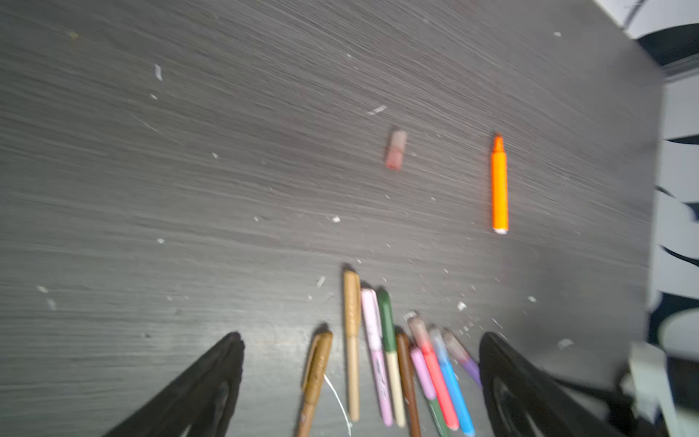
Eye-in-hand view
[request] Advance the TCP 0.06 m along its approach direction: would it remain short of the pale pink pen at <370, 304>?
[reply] Yes
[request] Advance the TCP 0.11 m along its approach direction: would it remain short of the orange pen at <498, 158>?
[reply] Yes
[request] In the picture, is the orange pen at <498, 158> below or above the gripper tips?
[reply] Above
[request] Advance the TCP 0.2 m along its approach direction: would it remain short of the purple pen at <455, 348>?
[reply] No
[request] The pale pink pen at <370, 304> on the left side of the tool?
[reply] No
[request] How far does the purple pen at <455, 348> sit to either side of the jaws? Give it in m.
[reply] 0.119 m right
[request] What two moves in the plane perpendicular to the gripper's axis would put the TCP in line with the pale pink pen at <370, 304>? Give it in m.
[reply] 0.014 m right and 0.100 m down
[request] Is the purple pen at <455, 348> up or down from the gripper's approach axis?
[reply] Down
